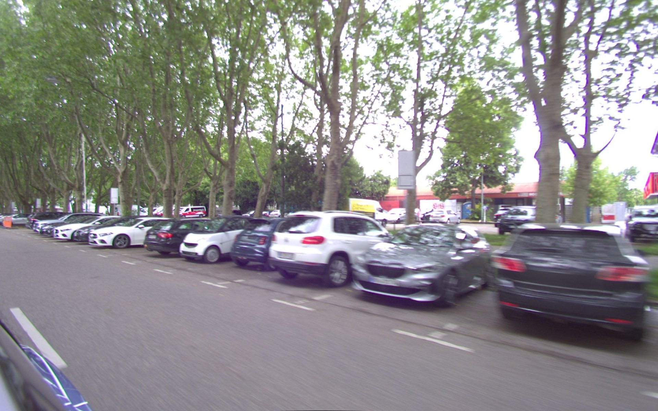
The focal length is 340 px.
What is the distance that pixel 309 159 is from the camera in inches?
934

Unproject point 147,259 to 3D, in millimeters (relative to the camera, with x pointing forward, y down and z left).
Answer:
(12069, 1879, 6239)

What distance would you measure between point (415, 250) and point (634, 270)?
3.04 metres

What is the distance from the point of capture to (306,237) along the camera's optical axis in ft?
23.7

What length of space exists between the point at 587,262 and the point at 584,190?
106 ft

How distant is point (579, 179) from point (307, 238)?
34309 mm

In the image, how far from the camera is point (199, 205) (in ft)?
247

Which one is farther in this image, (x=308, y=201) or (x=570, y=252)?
(x=308, y=201)

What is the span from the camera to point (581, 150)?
102 ft

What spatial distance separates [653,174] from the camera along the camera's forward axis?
75012 millimetres

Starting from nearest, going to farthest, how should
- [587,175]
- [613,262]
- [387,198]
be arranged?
[613,262] → [587,175] → [387,198]

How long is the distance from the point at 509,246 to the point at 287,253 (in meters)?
4.34

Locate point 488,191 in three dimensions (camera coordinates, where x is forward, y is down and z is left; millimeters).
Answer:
(41082, -1451, -19771)

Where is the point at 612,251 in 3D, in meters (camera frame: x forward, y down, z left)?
(4.06, 0.54, -3.42)

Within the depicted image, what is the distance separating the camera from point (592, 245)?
4.15m

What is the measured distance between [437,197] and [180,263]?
31428 mm

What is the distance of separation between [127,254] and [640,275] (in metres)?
15.1

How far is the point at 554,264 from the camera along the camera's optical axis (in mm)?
4218

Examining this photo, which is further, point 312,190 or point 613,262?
point 312,190

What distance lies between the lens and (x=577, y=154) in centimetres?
3080

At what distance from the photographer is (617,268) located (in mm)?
3942

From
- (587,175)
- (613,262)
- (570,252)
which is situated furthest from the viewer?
(587,175)
